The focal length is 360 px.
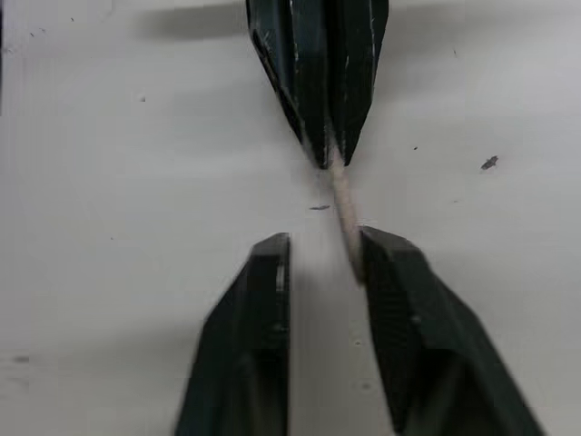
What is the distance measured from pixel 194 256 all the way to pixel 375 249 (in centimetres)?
5.7

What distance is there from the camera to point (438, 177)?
0.121 m

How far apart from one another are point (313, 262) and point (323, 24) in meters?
0.065

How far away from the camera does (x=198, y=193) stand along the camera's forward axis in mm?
118

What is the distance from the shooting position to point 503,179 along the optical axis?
12.3cm

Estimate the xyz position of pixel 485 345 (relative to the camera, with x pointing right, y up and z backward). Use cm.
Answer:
(3.4, -2.3, -6.2)

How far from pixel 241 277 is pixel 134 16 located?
0.411ft

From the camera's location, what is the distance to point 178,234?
113 mm

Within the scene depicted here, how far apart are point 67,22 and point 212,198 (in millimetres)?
99

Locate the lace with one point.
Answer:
(342, 204)

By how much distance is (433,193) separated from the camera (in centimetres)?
11.9

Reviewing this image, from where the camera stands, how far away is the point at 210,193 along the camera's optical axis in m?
0.118

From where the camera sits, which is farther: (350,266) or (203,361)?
(350,266)

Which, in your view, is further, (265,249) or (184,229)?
(184,229)

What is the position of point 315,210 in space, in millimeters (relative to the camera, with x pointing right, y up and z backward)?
(8, 2, -115)

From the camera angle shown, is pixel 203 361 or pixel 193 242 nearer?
pixel 203 361

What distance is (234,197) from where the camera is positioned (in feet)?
0.385

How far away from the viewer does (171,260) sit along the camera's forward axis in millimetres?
111
